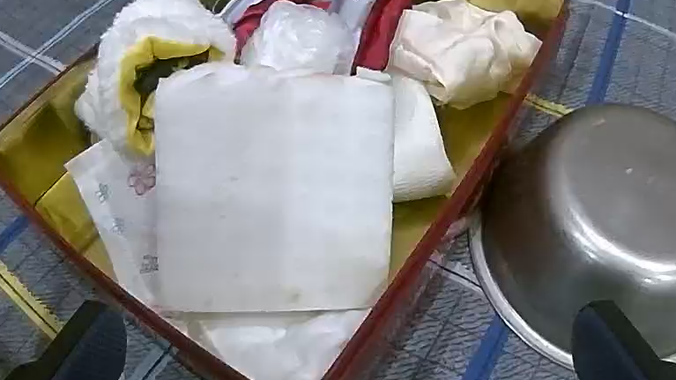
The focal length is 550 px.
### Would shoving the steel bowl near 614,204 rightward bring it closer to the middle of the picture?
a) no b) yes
a

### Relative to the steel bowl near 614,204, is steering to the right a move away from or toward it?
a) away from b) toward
b

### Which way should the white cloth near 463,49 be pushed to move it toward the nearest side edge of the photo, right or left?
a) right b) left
a

